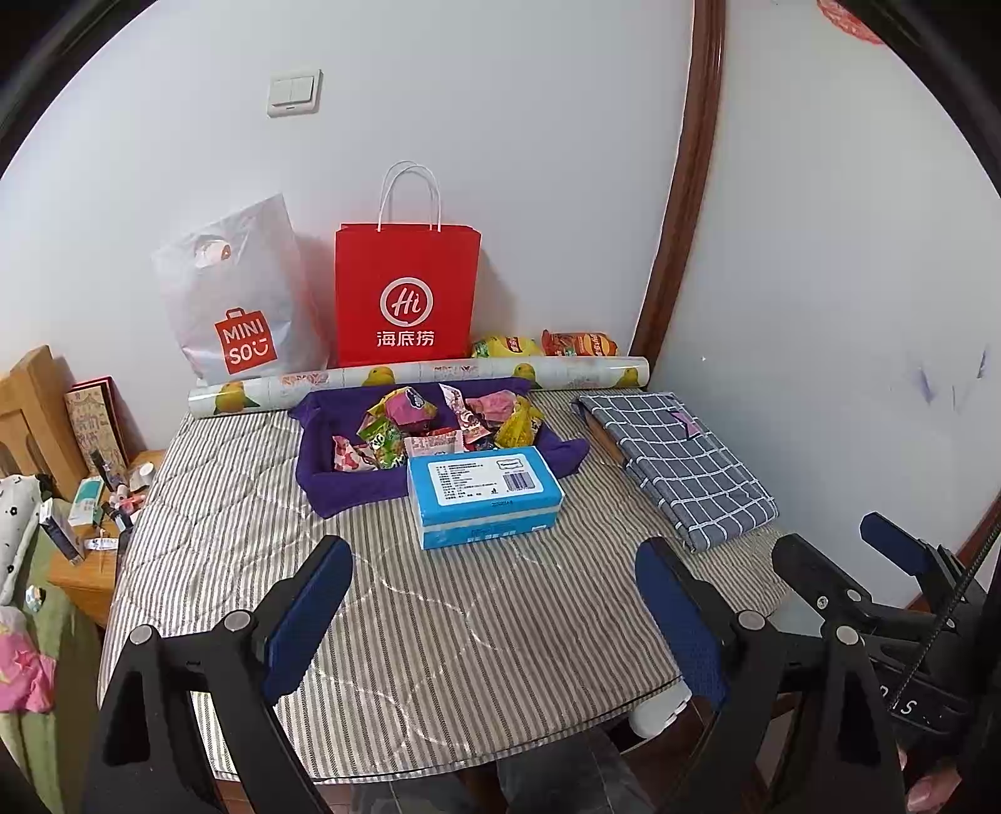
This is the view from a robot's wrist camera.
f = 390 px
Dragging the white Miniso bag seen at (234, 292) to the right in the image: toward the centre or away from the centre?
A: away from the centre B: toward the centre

B

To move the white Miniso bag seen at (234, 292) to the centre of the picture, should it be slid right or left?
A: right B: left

A

